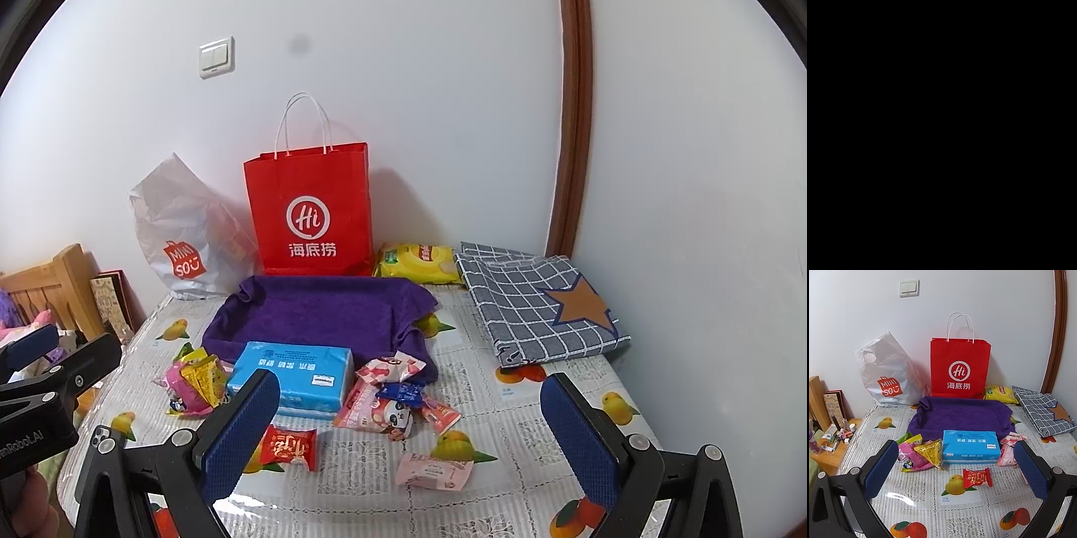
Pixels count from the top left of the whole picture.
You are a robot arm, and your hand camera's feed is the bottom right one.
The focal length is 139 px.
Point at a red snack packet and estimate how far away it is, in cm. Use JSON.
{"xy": [977, 477], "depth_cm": 30.4}
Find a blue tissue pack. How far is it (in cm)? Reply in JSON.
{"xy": [970, 447], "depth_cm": 34.1}
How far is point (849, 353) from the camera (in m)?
0.53
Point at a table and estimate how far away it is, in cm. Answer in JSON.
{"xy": [925, 497], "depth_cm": 26.2}
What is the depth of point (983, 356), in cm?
50.0
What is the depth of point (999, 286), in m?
0.46
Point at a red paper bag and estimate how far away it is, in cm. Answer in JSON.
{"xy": [959, 367], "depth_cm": 52.6}
